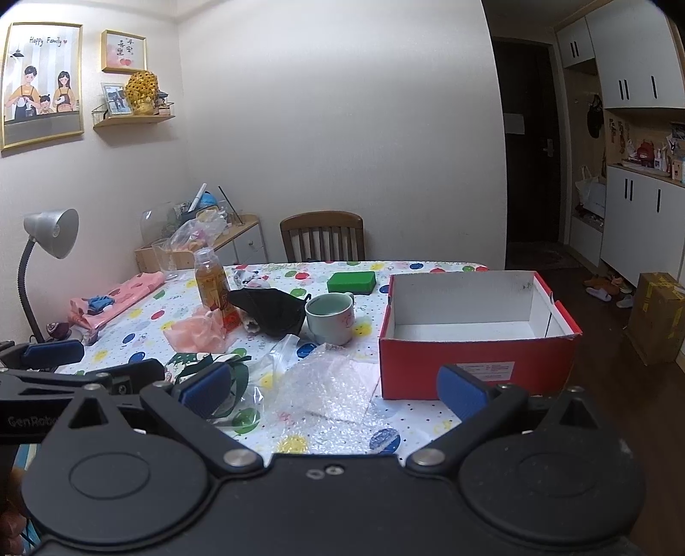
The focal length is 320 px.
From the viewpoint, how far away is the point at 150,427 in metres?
0.082

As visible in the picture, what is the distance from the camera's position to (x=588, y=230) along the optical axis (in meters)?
2.078

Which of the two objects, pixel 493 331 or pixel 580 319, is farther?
pixel 580 319

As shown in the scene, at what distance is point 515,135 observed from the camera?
7.599 ft

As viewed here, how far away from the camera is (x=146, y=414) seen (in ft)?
0.267

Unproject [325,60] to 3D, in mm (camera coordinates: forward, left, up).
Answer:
(1182, 50, 1066)

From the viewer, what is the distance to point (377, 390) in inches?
17.62

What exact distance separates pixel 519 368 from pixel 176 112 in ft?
5.785

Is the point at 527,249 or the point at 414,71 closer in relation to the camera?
the point at 414,71

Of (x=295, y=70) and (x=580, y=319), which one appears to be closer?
(x=295, y=70)

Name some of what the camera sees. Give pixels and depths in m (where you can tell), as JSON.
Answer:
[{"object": "green cup", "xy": [330, 317], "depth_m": 0.515}, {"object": "desk lamp", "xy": [47, 240]}, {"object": "bubble-wrap sheet", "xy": [334, 385], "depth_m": 0.460}, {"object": "empty red box", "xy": [480, 342], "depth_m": 0.340}, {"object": "pink mesh sponge", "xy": [199, 332]}, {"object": "black cloth", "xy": [270, 310], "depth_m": 0.626}]

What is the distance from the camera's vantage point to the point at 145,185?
117.7cm

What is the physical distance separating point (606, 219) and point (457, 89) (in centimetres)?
170.6

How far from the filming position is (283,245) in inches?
64.54

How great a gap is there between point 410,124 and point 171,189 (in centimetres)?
116.0

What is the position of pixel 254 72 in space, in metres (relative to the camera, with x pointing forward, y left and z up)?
(1.252, 0.398, 1.077)

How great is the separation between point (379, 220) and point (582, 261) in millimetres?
2113

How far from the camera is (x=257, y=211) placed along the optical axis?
1.576 metres
